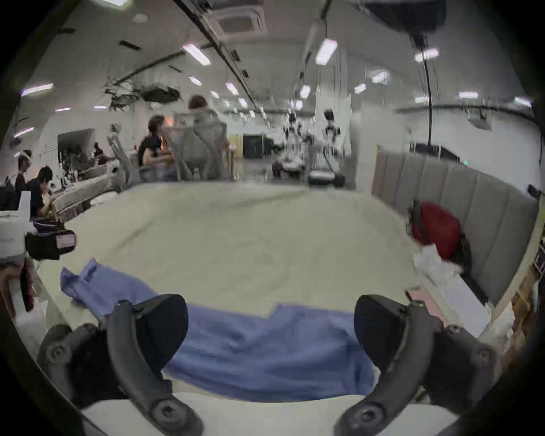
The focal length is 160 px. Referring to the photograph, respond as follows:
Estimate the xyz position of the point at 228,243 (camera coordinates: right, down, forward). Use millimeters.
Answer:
(-127, 72, 446)

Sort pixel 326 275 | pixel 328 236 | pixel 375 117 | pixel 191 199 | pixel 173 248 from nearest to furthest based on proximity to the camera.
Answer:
pixel 326 275 < pixel 173 248 < pixel 328 236 < pixel 191 199 < pixel 375 117

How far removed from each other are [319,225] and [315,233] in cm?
6.9

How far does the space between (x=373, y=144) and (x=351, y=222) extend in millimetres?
2785

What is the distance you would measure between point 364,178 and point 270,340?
3.253m

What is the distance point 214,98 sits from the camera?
599.0 centimetres

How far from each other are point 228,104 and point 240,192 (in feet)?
25.617

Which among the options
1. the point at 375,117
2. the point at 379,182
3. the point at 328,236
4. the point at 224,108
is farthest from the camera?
the point at 224,108

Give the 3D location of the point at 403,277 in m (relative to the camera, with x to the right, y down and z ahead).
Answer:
(0.356, 0.161, 0.327)

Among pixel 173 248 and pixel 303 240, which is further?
pixel 303 240

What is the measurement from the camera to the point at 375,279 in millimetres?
333

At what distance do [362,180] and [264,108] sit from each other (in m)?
6.272

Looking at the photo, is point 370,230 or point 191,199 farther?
point 191,199

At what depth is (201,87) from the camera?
5.412m

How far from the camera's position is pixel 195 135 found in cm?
101.8

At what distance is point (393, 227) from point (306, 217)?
1.350ft

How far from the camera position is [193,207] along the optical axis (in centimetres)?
67.7

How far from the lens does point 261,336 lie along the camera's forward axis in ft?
0.684

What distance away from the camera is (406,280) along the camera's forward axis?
0.313 m

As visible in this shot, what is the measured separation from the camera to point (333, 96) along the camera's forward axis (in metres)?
4.385

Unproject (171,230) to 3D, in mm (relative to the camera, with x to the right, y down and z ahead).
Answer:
(-349, 40, 485)

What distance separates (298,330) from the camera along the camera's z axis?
0.221m

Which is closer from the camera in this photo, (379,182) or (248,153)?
(379,182)
